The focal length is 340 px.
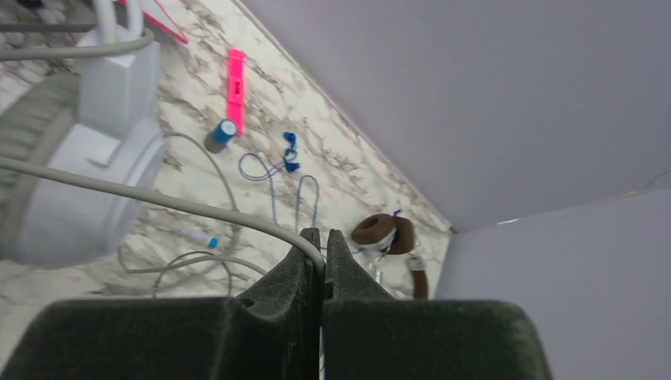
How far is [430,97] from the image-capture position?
0.639m

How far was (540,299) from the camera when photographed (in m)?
0.611

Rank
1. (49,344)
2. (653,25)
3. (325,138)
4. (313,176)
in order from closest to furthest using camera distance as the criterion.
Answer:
1. (49,344)
2. (653,25)
3. (313,176)
4. (325,138)

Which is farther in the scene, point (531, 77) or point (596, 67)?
point (531, 77)

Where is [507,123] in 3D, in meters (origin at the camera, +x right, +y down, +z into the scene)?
(0.305, -0.124, 0.612)

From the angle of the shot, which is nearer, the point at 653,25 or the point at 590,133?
the point at 653,25

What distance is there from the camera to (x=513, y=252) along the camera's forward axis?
0.720m

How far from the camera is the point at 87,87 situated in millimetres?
158

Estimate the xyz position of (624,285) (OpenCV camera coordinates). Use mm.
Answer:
(447, 145, 527)

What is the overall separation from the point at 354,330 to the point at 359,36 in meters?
0.649

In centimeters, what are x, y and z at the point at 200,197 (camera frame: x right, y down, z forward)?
(-20.1, 0.8, 50.3)

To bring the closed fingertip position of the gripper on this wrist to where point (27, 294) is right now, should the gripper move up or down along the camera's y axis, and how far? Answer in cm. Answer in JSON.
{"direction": "down", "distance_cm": 9.0}

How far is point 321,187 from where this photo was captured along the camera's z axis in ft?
2.130

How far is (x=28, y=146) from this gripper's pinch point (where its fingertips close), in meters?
0.141

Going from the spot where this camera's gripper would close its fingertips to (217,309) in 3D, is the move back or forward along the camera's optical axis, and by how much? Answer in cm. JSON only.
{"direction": "back", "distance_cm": 11.6}

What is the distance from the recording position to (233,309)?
0.116 feet

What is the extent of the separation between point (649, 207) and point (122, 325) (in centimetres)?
77.8

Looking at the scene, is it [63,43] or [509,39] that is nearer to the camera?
[63,43]

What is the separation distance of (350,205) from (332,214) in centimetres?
5.0

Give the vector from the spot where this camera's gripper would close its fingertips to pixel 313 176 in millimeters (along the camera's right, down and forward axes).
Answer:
(-39, -47, 494)

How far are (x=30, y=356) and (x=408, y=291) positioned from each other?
28.78 inches

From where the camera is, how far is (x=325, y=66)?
2.246ft

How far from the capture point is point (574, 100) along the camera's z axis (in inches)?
21.05

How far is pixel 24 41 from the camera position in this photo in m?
0.422

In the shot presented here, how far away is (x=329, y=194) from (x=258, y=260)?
0.633 ft

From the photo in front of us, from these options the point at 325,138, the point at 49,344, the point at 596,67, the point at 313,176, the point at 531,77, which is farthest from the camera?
the point at 325,138

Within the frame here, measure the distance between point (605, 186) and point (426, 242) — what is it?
356 millimetres
